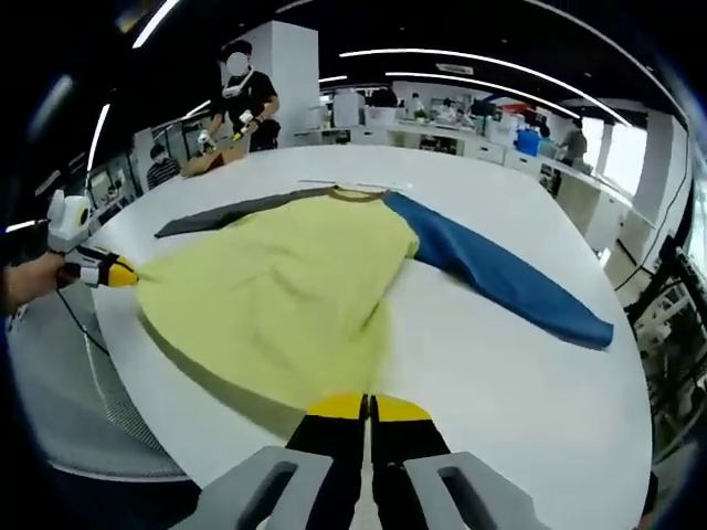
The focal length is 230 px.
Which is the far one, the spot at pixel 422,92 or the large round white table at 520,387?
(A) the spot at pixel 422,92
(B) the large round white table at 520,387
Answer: A
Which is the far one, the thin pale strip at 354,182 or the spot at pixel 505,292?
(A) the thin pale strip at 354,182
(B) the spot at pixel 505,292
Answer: A
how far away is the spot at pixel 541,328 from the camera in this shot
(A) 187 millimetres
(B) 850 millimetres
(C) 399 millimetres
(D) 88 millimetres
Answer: A
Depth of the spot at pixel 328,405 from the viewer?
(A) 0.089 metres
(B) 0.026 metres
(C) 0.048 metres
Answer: A
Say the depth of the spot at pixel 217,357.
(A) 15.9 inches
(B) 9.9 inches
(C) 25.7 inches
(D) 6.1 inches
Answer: D
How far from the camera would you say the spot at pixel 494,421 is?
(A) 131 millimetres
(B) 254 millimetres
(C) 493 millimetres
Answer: A
